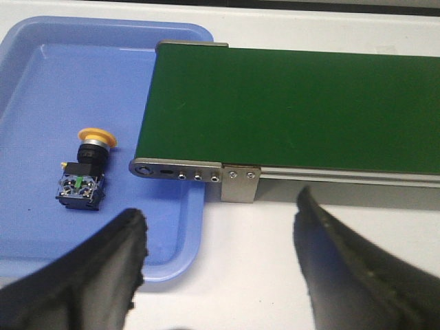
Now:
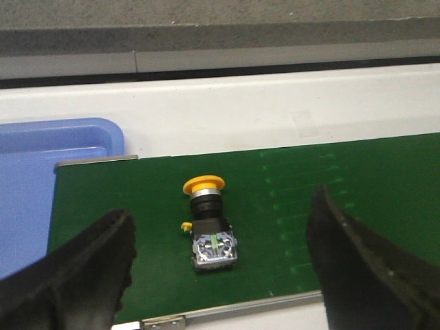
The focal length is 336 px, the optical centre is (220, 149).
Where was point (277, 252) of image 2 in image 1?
[354, 134]
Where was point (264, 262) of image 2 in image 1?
[340, 140]
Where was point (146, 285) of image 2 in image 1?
[228, 138]
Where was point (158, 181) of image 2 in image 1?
[245, 66]
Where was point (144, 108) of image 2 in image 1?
[231, 28]
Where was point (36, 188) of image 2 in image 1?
[134, 76]
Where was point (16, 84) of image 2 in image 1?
out of view
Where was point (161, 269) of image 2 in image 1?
[243, 130]
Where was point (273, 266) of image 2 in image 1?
[349, 144]
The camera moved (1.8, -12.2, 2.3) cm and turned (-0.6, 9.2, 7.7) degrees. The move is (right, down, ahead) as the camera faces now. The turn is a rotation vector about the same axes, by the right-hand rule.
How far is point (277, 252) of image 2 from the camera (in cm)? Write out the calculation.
Match in image 1: (354, 134)
Lens distortion: small
With the camera's turn undone = (354, 134) rotated by (0.6, -9.2, -7.7) degrees = (292, 118)
Parallax in y = 118 - 252 = -134 px
Pixels from centre = 118 - 149 = -31 px
Depth = (focal length * move down - pixels from centre * move ahead) / parallax = (336 * (-12.2) - (-31) * 2.3) / (-134) = (-4099.2 - (-71.3)) / (-134) = -4027.9 / (-134) = 30.1 cm
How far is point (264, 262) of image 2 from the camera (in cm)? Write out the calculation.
Match in image 1: (340, 140)
Lens distortion: small
With the camera's turn undone = (340, 140) rotated by (0.6, -9.2, -7.7) degrees = (280, 125)
Parallax in y = 125 - 262 = -137 px
Pixels from centre = 125 - 149 = -24 px
Depth = (focal length * move down - pixels from centre * move ahead) / parallax = (336 * (-12.2) - (-24) * 2.3) / (-137) = (-4099.2 - (-55.2)) / (-137) = -4044 / (-137) = 29.5 cm
